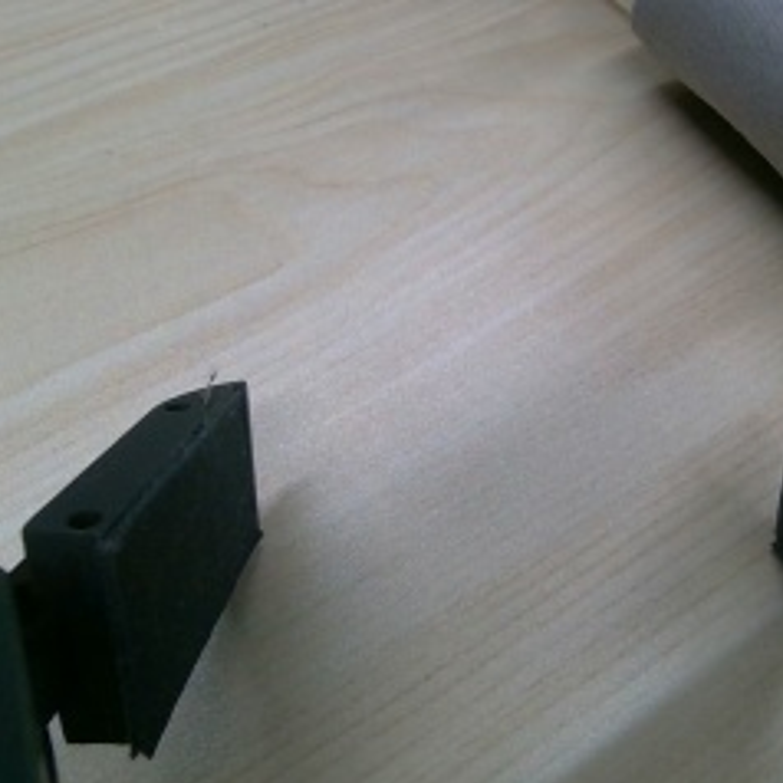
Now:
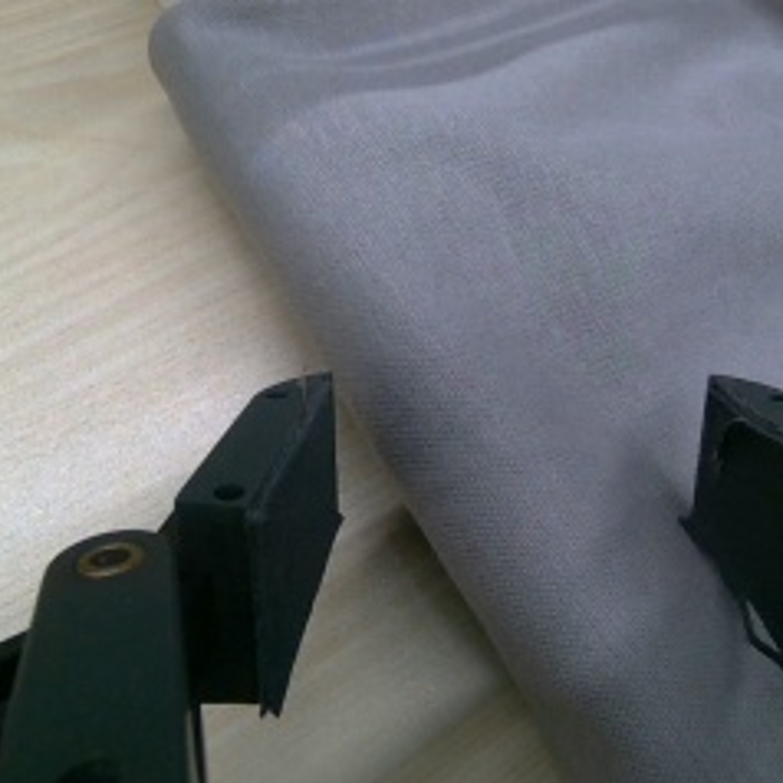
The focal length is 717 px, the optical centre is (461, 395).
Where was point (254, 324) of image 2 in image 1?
[769, 268]
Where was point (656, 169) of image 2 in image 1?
out of view
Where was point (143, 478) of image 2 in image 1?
[709, 425]
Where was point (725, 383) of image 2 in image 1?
on the gripper
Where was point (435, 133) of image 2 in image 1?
out of view
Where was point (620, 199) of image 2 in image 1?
out of view
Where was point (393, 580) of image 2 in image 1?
out of view
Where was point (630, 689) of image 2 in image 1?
out of view
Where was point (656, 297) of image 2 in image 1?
out of view
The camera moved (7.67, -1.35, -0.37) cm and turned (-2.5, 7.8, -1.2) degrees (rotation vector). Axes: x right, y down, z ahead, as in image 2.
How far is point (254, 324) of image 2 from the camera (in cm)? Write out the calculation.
Match in image 1: (769, 268)
Lens distortion: small
With the camera's turn undone = (769, 268) rotated by (2.5, -7.8, 1.2) degrees = (664, 247)
Parallax in x = 664 - 254 = 410 px
Pixels from centre = 664 - 461 = 203 px
Depth = (focal length * move right - pixels from centre * move ahead) / parallax = (717 * 7.67 - 203 * (-0.37)) / 410 = (5499.39 - (-75.11)) / 410 = 5574.5 / 410 = 13.6 cm
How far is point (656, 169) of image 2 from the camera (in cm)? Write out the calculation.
Match in image 1: out of view, so can't triangulate
Depth ≈ 11.8 cm
